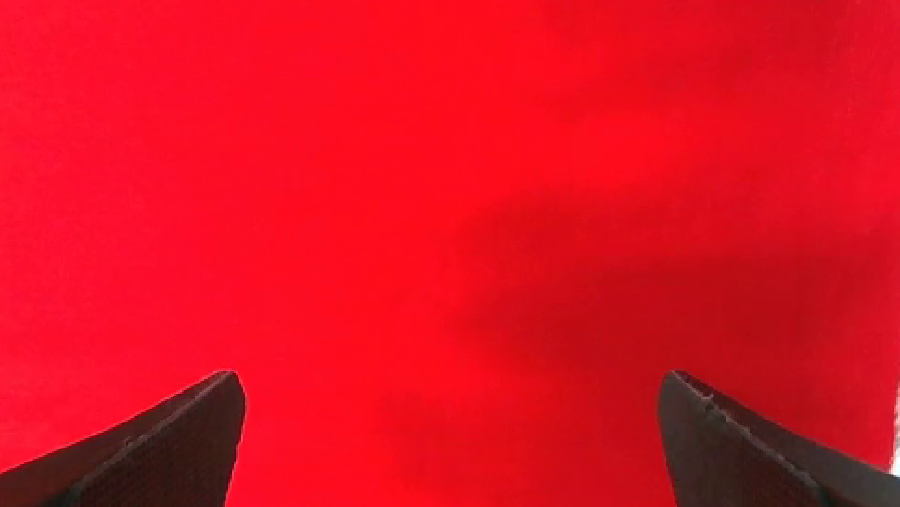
Distance from the claw tips to the red cloth seen at (444, 138) is estimated at 52 mm.
